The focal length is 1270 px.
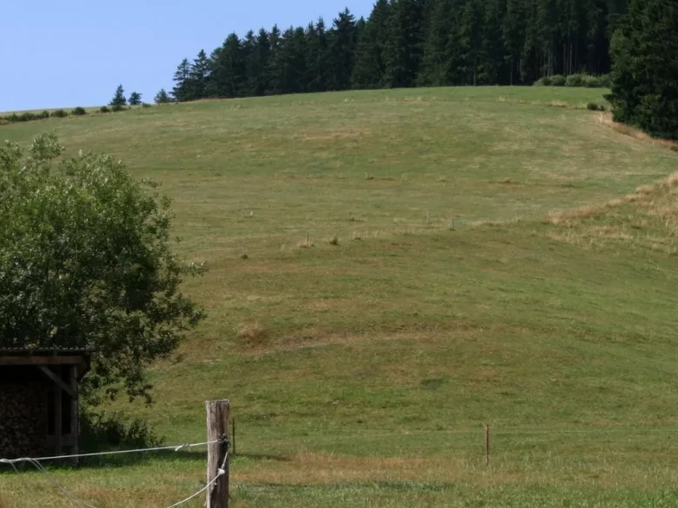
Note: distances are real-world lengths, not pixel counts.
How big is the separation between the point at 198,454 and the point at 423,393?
1277cm

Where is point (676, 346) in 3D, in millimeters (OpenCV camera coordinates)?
(14069, 3863, 52845)

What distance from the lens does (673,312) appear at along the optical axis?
58.8m

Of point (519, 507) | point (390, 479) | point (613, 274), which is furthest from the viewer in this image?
point (613, 274)

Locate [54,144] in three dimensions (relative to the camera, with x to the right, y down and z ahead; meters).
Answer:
(-9.90, -3.82, 44.04)

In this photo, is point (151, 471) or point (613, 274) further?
point (613, 274)

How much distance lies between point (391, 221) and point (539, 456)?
40.9 meters

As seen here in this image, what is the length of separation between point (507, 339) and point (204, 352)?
12.1 m

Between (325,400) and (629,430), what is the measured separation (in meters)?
10.6

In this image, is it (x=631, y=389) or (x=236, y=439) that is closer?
(x=236, y=439)

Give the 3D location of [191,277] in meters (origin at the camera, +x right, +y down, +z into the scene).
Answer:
(-6.79, 1.08, 58.42)

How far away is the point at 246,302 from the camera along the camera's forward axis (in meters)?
54.3

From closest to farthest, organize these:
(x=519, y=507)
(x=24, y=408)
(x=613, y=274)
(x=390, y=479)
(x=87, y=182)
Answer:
(x=519, y=507) < (x=390, y=479) < (x=24, y=408) < (x=87, y=182) < (x=613, y=274)

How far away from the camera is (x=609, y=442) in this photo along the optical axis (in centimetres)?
3517

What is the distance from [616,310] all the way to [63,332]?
29.2 meters

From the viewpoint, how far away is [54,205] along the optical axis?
36.6 meters

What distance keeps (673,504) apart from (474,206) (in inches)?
2296

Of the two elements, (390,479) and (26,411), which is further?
(26,411)

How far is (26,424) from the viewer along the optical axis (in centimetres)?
3320

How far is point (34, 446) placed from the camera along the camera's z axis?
3342cm

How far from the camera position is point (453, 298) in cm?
5598

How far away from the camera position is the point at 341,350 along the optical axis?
4897cm

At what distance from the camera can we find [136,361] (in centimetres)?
3842
